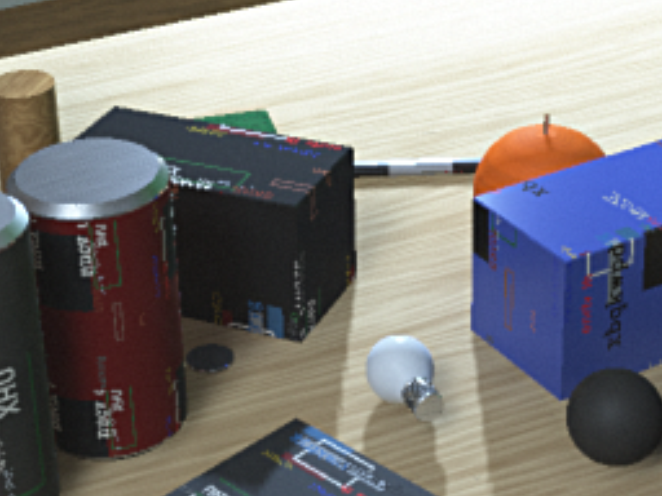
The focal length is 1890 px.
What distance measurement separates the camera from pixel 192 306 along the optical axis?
87.9 cm

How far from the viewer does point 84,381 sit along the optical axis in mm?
763

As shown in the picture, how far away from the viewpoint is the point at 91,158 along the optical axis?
2.497 feet

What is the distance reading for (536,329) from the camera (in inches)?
32.19

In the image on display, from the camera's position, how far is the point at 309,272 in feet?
2.803

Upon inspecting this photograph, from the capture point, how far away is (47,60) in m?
1.150

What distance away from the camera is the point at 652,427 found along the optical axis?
75.7 cm
